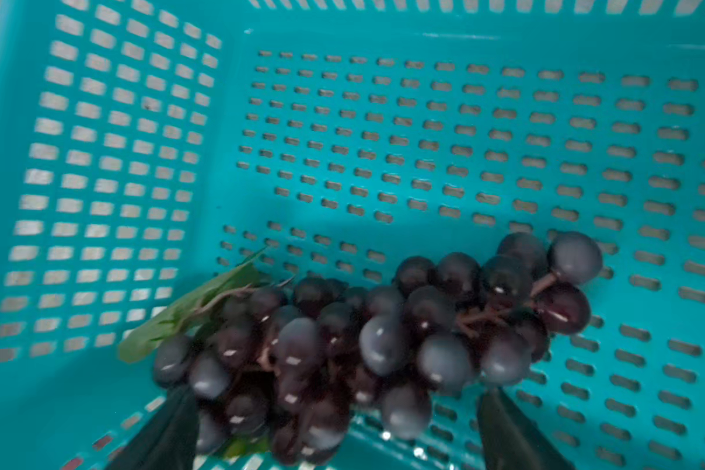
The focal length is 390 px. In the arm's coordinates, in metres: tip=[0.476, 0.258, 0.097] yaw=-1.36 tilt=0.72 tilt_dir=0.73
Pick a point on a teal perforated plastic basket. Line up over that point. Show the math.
Teal perforated plastic basket: at (358, 52)
Spot straight below the gripper: (437, 334)
Gap right in the image ≈ -0.036 m
Gap up in the image ≈ 0.129 m
Image right, in the arm's axes = (cos(yaw), sin(yaw)) = (cos(-1.36), sin(-1.36)) = (0.209, -0.978)
Image up, in the arm's axes = (-sin(yaw), cos(yaw)) = (0.978, 0.209)
Move = gap right * image right + gap up * image up = -0.036 * (0.209, -0.978) + 0.129 * (0.978, 0.209) = (0.119, 0.062) m
Target = tip + move = (0.476, 0.258) + (0.119, 0.062) = (0.595, 0.320) m
Length of the move = sqrt(0.119^2 + 0.062^2) = 0.134 m
Lined up to begin with (within 0.02 m)? 0.134 >= 0.02, so no
